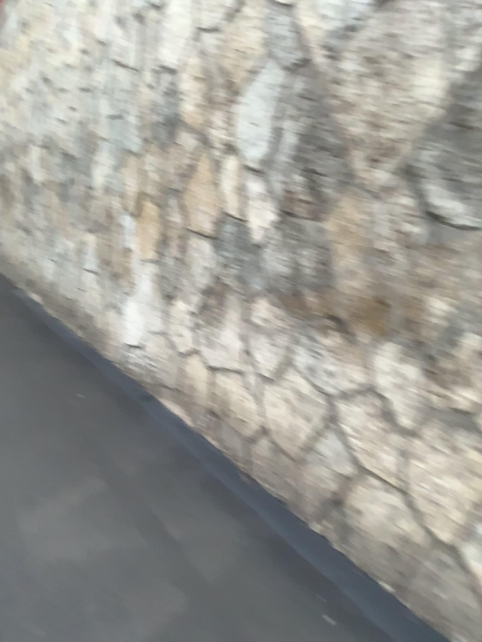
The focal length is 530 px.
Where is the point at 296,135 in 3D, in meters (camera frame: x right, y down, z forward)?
(0.24, -0.76, 2.26)

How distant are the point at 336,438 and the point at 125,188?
2.69 metres

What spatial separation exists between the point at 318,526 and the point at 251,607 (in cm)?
54

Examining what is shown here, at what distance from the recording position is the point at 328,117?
2.07 meters

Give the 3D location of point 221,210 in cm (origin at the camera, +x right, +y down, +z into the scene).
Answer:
(-10, -56, 287)

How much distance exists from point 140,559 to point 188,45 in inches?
105

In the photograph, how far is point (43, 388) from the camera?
159 inches

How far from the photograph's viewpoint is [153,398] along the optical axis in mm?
3904

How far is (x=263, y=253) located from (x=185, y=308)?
95cm

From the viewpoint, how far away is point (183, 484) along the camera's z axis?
2762mm

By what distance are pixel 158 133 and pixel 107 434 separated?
1.96 m

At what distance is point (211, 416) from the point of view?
320 centimetres

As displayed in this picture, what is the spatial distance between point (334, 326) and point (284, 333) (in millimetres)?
360

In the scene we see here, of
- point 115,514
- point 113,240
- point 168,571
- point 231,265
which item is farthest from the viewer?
point 113,240

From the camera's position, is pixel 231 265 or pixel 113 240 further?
pixel 113 240

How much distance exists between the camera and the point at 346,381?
2148 mm

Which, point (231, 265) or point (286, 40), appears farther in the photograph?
point (231, 265)

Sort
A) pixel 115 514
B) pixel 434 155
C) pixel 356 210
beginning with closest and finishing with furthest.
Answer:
pixel 434 155 < pixel 356 210 < pixel 115 514

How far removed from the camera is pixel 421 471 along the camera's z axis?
185 cm

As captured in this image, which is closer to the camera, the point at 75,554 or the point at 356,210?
the point at 356,210

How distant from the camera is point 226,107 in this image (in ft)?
8.93

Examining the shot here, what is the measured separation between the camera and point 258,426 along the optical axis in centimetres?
276

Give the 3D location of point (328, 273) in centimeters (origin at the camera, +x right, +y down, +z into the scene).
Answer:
(36, -17, 217)
